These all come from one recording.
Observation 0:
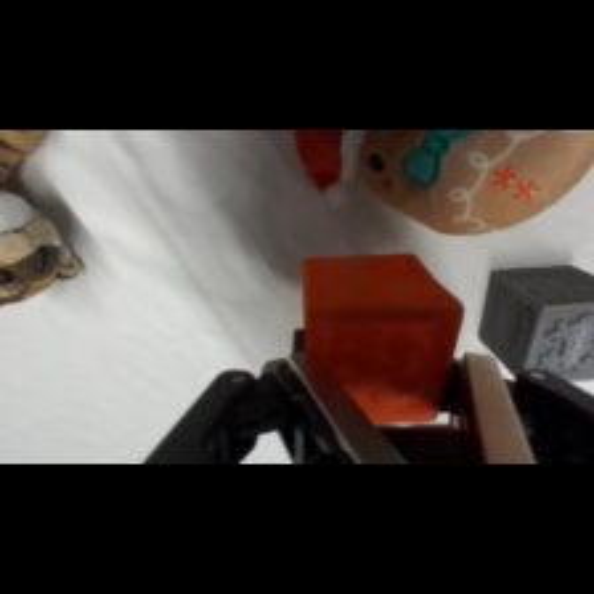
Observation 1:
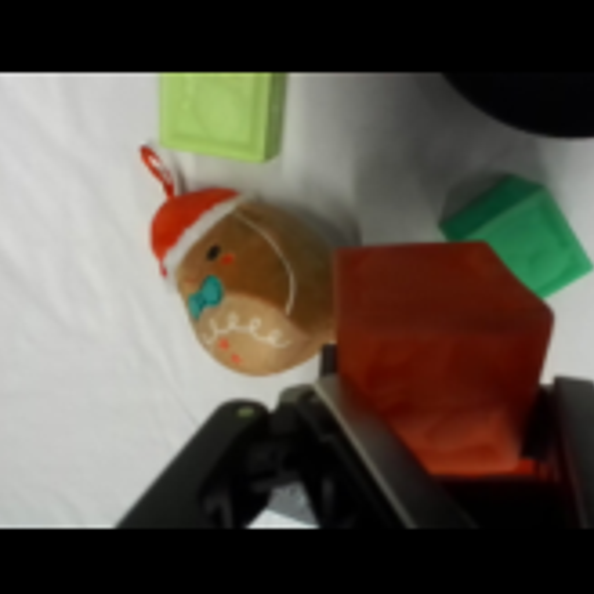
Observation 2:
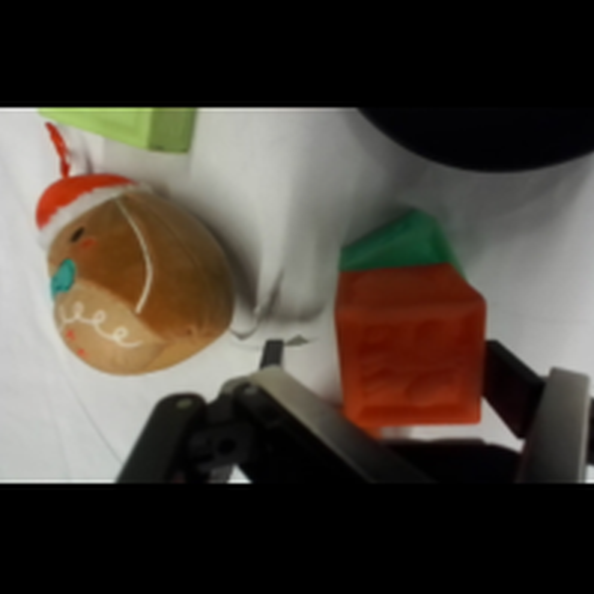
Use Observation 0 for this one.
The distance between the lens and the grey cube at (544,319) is 18.3cm.
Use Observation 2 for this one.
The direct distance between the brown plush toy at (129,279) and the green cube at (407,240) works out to 13.1cm.
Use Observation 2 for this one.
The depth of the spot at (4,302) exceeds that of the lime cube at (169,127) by 8.1cm.
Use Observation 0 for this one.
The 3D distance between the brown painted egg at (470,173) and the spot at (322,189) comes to 8.1cm.
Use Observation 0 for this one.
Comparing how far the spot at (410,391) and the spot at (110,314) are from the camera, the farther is the spot at (110,314).
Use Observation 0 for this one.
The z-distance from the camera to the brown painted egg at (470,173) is 11.8cm.
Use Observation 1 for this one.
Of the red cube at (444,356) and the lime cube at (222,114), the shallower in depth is the red cube.
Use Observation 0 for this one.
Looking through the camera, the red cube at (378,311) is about 11.2cm away.
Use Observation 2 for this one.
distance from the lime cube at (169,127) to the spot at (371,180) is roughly 11.7cm
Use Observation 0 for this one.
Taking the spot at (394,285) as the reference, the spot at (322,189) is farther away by 5.2cm.
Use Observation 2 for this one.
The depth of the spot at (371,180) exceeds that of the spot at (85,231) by 4.0cm.
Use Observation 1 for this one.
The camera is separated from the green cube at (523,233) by 22.5cm.
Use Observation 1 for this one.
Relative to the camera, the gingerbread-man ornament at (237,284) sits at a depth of 22.4cm.
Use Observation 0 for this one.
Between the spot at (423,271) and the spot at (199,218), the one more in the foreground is the spot at (423,271).
